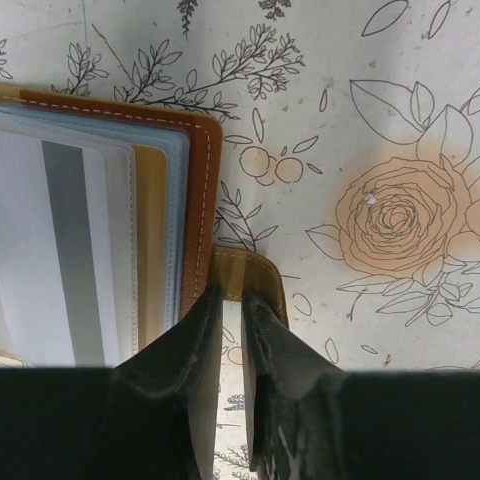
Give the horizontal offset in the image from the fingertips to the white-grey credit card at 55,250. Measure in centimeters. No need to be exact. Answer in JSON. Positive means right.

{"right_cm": -6}

